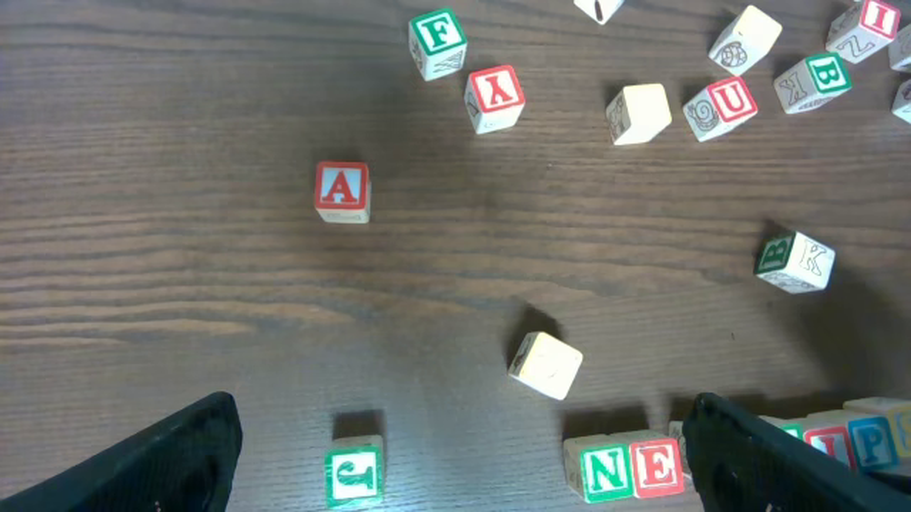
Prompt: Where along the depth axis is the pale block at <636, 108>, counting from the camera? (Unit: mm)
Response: Approximately 309 millimetres.

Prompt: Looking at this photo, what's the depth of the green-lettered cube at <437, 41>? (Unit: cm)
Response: The depth is 30.3 centimetres.

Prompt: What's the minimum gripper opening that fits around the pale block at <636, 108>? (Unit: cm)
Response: 4.1 centimetres or so.

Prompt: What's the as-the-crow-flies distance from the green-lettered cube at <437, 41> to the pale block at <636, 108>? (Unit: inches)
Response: The distance is about 5.5 inches.

